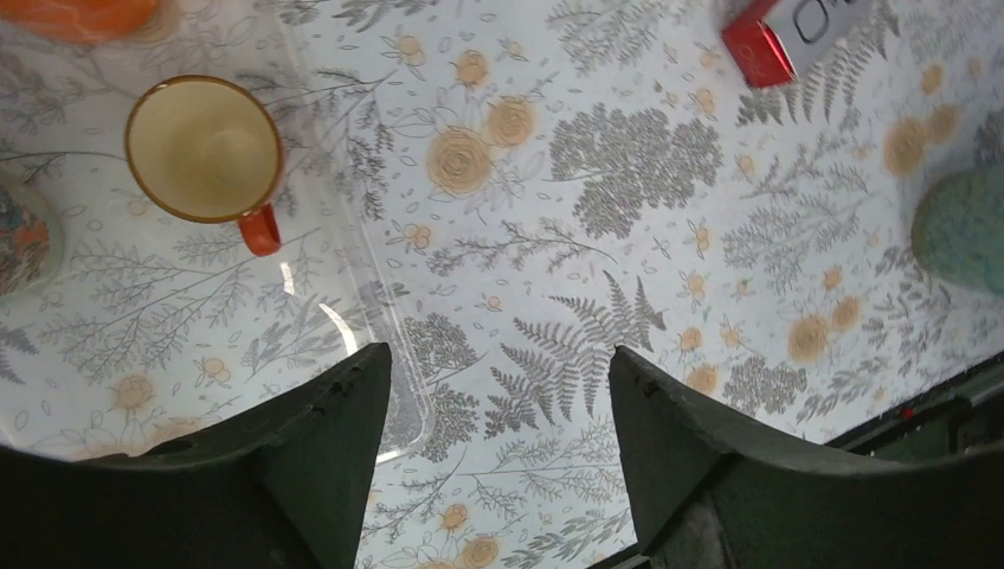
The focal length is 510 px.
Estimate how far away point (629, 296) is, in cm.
36.9
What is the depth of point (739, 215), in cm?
38.0
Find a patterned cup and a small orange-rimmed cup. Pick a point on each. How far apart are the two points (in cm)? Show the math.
Patterned cup: pixel (30, 222), depth ~ 23.8 cm
Small orange-rimmed cup: pixel (204, 147), depth ~ 23.7 cm
Offset across the image ~ 9.0 cm
Depth offset = 23.8 - 23.7 = 0.1 cm
Total distance = sqrt(offset across the image**2 + depth offset**2) = sqrt(9.0**2 + 0.1**2) = 9.0 cm
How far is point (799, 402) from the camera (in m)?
0.438
